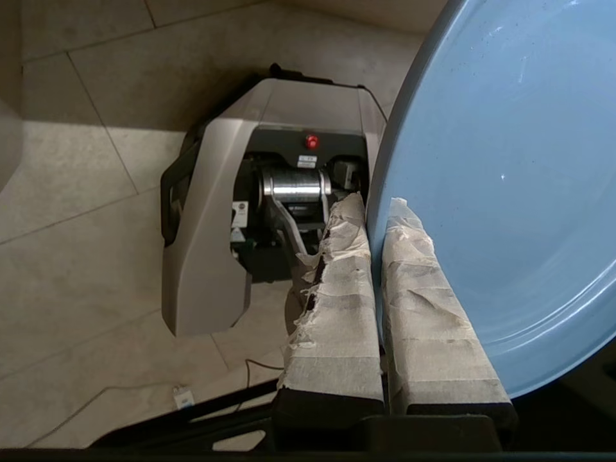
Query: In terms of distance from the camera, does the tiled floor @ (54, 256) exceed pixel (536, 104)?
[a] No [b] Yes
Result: [b]
